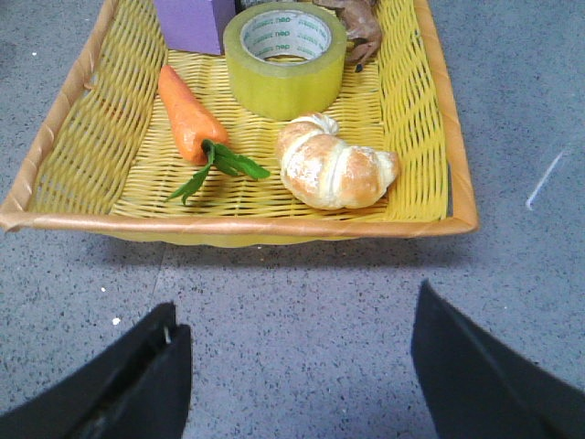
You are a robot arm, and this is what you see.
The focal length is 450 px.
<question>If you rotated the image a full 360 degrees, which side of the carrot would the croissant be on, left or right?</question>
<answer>right</answer>
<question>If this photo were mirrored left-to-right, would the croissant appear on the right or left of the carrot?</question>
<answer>left</answer>
